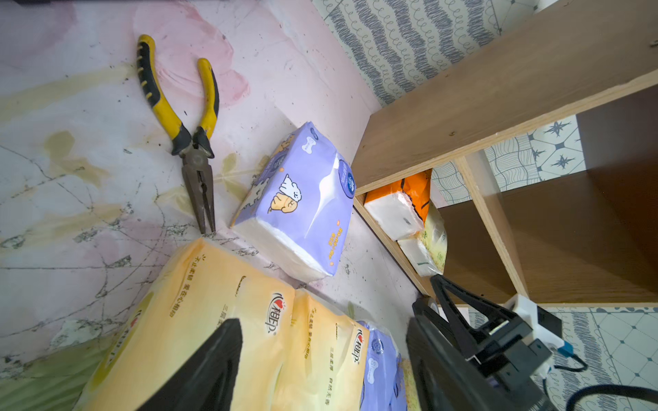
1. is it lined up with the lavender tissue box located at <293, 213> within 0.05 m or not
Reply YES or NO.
YES.
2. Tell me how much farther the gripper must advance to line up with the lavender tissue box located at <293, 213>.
0.115 m.
